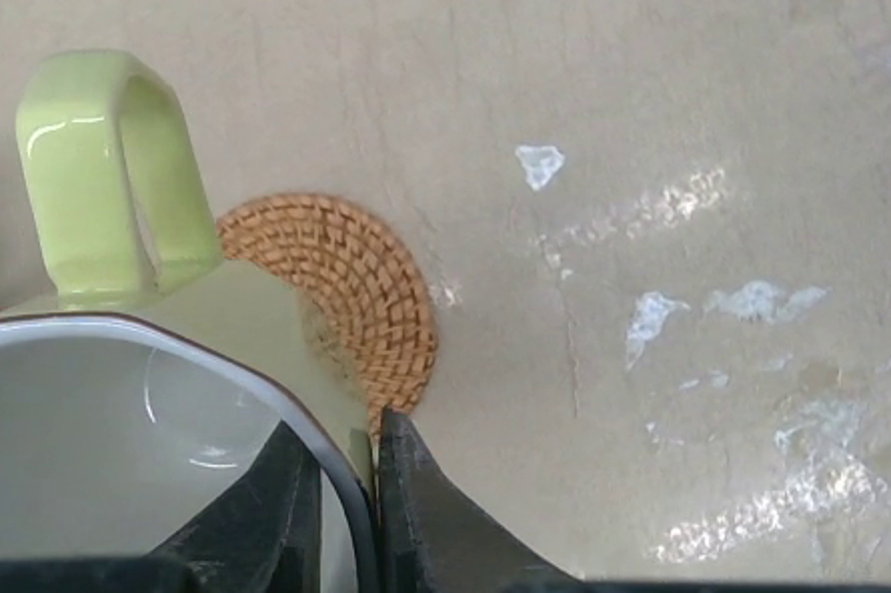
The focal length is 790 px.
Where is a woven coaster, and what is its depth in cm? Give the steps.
Pixel: (315, 241)
Edge pixels: (271, 196), (425, 384)
Span in the image = sqrt((425 - 271)^2 + (384 - 196)^2) = 243 px
Real span ≈ 9.3 cm
Depth = focal length * real span / span in the image = 790 * 9.3 / 243 = 30.2 cm
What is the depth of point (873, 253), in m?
0.276
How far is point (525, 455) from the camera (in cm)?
30.0
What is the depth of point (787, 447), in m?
0.284
